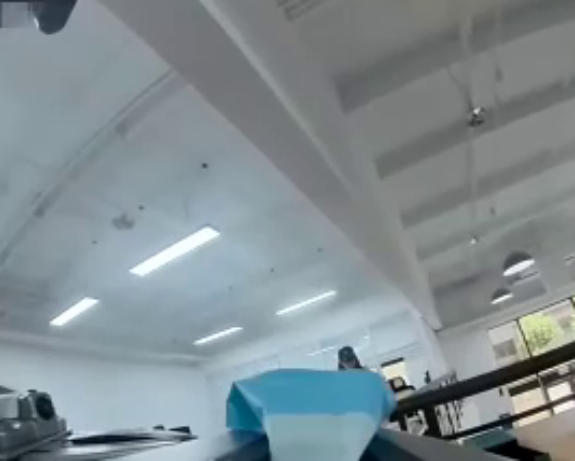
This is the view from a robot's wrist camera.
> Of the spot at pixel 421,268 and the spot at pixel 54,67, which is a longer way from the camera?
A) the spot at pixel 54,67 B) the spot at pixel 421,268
B) the spot at pixel 421,268
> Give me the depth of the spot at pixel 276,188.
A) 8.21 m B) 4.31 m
B) 4.31 m
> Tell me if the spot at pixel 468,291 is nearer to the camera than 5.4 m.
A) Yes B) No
B) No
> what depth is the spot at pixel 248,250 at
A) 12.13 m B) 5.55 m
B) 5.55 m
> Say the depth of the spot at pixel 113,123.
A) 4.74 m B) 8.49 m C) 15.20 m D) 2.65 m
D) 2.65 m
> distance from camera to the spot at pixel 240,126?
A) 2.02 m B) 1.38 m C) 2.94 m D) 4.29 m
B) 1.38 m
